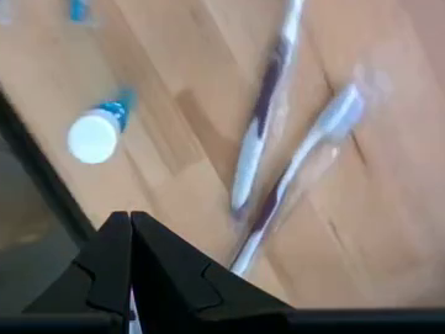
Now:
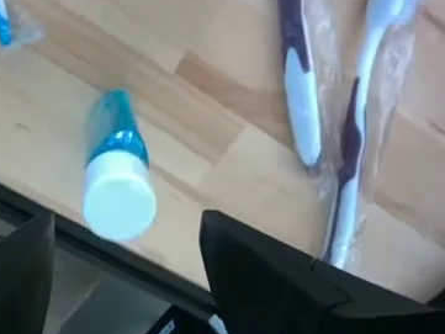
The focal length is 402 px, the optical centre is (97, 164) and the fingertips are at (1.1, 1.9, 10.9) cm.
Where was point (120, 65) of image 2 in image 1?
[140, 73]
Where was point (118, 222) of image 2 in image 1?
[85, 141]
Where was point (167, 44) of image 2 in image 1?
[178, 75]
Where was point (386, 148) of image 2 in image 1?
[289, 219]
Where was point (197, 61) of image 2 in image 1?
[193, 97]
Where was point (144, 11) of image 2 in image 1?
[173, 46]
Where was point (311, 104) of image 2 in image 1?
[252, 162]
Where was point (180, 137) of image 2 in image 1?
[157, 144]
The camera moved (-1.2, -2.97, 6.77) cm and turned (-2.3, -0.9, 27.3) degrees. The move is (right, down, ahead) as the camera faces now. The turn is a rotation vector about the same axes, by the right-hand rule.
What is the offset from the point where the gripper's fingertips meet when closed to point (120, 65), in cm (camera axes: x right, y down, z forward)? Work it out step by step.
Same point in image 1: (140, 73)
Lens distortion: small
Corrected for the turn = (140, 73) rotated by (2.3, 0.9, -27.3) degrees = (96, 45)
Disparity in x = 96 - 120 = -24 px
Pixels from centre = 96 - 97 = -1 px
Depth = (focal length · move right - pixels from centre · move ahead) / disparity = (402 · (-1.2) - (-1) · 6.77) / (-24) = (-482.4 - (-6.77)) / (-24) = -475.63 / (-24) = 19.8 cm
Right of the camera = (x - centre x) · depth / focal length = (120 - 97) · 19.8 / 402 = 1.1 cm
Down from the camera = (y - centre y) · depth / focal length = (65 - 164) · 19.8 / 402 = -4.9 cm
Offset = (right, down, depth) - fingertips = (1.1, -4.9, 19.8) - (1.1, 1.9, 10.9) = (0.0, -6.8, 8.9) cm
Between the fingers? no
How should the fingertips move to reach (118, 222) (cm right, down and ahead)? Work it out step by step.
Same point in image 1: (85, 141)
Lens distortion: small
Corrected for the turn = (85, 141) rotated by (2.3, 0.9, -27.3) degrees = (78, 132)
Disparity in y = 132 - 222 = -90 px
Pixels from centre = 132 - 164 = -32 px
Depth = (focal length · move down - pixels from centre · move ahead) / disparity = (402 · (-2.97) - (-32) · 6.77) / (-90) = (-1193.94 - (-216.64)) / (-90) = -977.3 / (-90) = 10.9 cm
Right of the camera = (x - centre x) · depth / focal length = (118 - 97) · 10.9 / 402 = 0.6 cm
Down from the camera = (y - centre y) · depth / focal length = (222 - 164) · 10.9 / 402 = 1.6 cm
Offset = (right, down, depth) - fingertips = (0.6, 1.6, 10.9) - (1.1, 1.9, 10.9) = (-0.5, -0.3, 0.0) cm
Between the fingers? yes
